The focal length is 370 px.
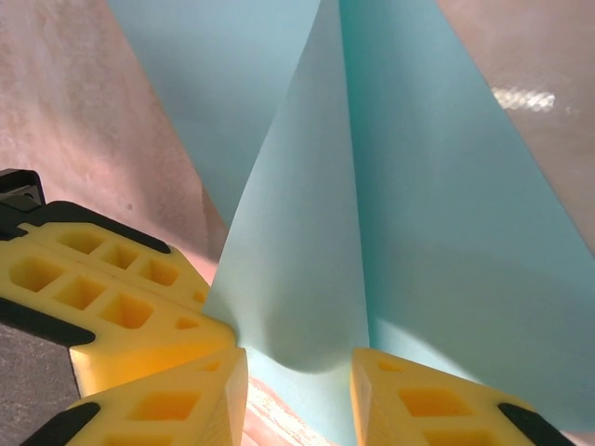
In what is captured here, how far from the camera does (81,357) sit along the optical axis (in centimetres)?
7.3

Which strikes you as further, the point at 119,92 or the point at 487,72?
the point at 119,92

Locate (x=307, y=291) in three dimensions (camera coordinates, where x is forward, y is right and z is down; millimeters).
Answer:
(97, 2, 17)

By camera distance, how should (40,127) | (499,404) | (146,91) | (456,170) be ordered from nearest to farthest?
1. (499,404)
2. (456,170)
3. (146,91)
4. (40,127)

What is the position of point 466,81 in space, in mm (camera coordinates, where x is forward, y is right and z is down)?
(76, 35, -31)

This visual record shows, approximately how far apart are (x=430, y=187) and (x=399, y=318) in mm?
39

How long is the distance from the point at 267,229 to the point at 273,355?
1.53 inches

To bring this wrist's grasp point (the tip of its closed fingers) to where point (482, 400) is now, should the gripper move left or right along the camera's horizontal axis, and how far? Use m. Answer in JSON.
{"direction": "right", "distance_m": 0.032}

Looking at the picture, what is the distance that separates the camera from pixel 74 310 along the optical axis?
81 mm

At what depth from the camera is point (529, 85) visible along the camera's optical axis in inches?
2.75

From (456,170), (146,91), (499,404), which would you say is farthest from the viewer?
(146,91)

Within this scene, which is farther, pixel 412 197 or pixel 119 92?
pixel 119 92

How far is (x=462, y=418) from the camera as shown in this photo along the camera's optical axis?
0.193 ft

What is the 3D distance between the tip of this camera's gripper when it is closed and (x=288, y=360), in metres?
0.014

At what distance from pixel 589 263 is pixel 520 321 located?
20 millimetres

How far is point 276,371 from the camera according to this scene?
0.362ft

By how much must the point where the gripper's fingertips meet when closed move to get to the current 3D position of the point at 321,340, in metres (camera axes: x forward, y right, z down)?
(0.009, 0.006, -0.003)

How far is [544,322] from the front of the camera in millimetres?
80

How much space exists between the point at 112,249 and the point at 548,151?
0.355ft

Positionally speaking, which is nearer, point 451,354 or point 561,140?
point 561,140

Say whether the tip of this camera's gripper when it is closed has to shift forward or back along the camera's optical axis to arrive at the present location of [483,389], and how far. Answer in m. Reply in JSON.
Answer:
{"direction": "back", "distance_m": 0.026}

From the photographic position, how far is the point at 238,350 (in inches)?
3.40

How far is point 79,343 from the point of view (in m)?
0.075

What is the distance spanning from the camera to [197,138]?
0.448ft

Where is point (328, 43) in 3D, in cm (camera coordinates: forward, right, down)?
(8.0, 0.7, -4.0)

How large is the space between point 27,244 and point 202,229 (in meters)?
0.067

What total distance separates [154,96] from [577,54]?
13.7 cm
